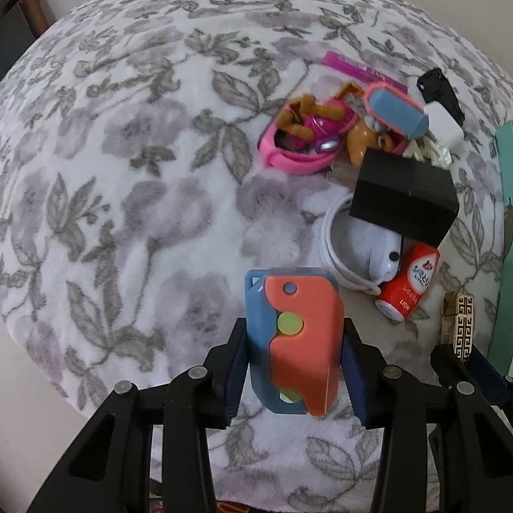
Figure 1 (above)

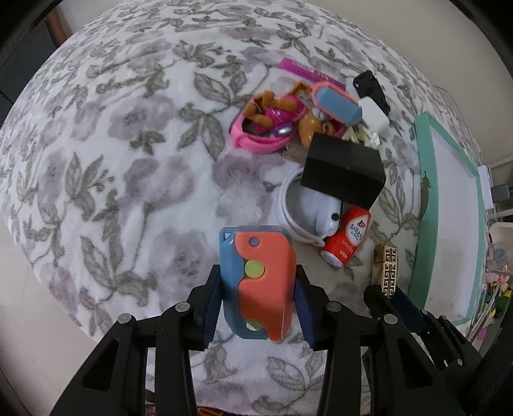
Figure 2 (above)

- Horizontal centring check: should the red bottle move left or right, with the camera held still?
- Left
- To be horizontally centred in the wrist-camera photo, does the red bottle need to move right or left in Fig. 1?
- Left
